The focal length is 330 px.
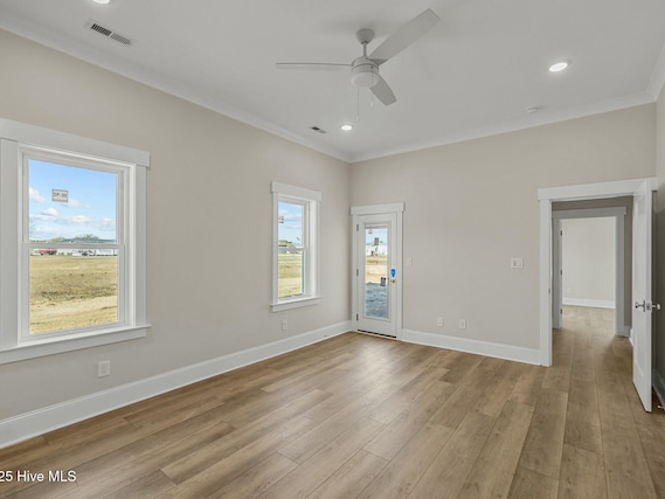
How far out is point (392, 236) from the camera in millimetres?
5325

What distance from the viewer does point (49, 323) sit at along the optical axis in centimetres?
274

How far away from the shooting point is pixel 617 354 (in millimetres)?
4392

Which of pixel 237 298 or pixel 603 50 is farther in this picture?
pixel 237 298

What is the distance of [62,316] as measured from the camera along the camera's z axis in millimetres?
2810

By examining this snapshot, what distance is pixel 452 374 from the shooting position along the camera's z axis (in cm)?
371

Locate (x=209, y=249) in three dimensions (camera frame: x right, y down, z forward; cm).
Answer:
(-135, 0, 371)

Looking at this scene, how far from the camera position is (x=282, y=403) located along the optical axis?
9.99 ft

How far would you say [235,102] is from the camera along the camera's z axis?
377cm

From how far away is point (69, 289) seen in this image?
9.36 ft

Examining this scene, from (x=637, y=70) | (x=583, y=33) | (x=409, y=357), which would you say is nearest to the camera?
(x=583, y=33)

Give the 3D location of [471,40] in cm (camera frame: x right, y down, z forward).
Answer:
(109, -164, 258)

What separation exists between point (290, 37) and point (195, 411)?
319 centimetres

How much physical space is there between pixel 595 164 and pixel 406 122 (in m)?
2.21

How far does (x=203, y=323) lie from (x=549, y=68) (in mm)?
4199

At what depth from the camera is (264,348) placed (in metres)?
4.28

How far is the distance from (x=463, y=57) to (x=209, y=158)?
271 centimetres

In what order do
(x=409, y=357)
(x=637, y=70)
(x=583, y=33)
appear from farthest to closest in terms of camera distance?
(x=409, y=357)
(x=637, y=70)
(x=583, y=33)

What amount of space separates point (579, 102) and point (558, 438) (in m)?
3.41

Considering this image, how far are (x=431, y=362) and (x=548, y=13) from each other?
358cm

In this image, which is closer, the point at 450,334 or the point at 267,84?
the point at 267,84

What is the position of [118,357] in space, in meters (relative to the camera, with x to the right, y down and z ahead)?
(-1.88, 0.95, 3.00)
